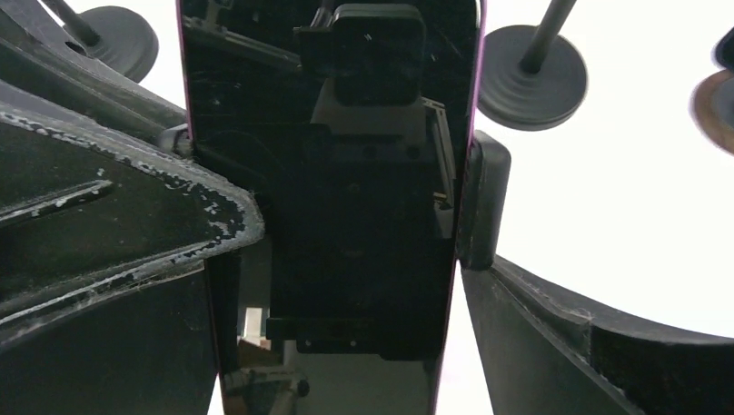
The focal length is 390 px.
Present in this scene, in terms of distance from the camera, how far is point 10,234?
86 mm

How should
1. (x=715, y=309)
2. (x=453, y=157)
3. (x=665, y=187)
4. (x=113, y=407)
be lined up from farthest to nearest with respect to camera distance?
(x=665, y=187)
(x=715, y=309)
(x=453, y=157)
(x=113, y=407)

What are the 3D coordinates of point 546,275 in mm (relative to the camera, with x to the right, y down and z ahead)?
(143, 54, 314)

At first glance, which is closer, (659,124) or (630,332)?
(630,332)

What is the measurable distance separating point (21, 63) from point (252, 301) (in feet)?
0.280

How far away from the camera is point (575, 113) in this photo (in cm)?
36.4

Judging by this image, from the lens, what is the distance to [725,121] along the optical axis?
346 mm

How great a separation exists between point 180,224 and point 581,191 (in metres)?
0.337

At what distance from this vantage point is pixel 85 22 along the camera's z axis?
379 mm

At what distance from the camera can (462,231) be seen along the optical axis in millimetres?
104

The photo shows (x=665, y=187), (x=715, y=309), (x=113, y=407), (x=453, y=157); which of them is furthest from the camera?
(x=665, y=187)

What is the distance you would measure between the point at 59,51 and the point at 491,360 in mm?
155

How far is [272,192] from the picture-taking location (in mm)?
98

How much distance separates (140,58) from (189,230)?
383 millimetres

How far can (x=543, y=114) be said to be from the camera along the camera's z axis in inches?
13.81

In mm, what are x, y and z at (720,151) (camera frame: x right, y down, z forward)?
(309, -49, 346)

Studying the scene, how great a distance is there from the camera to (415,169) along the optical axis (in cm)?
9.8

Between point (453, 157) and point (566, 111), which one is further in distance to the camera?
point (566, 111)

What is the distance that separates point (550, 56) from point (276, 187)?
0.355 meters

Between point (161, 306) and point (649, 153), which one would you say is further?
point (649, 153)

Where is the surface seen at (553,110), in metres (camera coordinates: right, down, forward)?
(0.166, -0.087, 0.351)

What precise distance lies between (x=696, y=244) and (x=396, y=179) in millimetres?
341

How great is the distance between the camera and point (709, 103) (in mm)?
354
